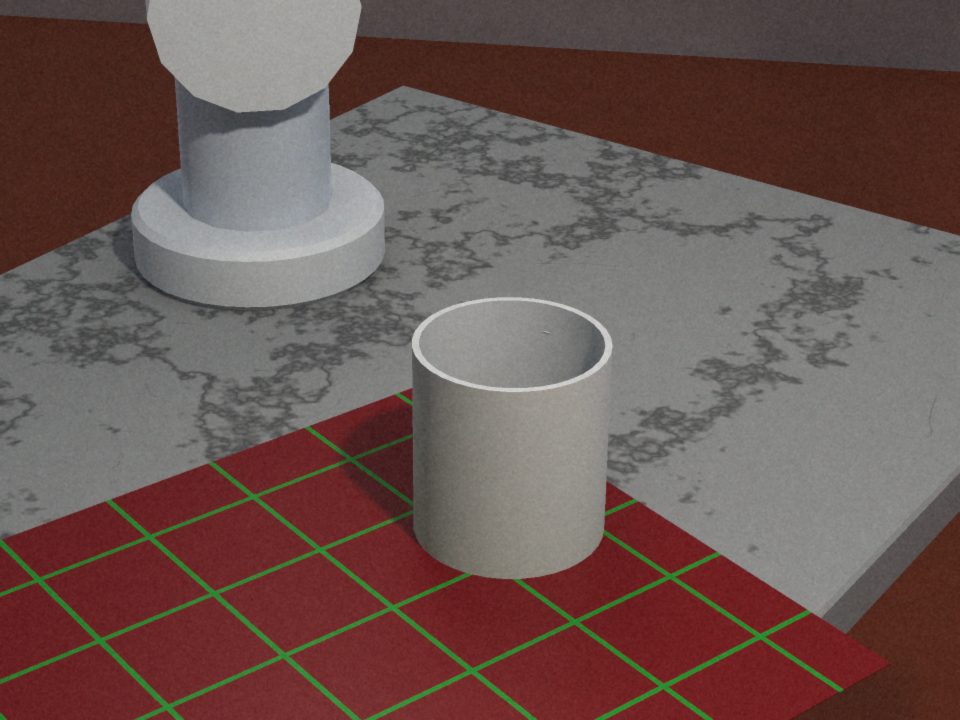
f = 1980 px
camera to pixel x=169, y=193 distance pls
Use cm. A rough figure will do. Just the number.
111
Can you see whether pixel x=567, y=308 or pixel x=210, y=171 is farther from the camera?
pixel x=210, y=171
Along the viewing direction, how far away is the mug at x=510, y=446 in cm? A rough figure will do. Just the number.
81
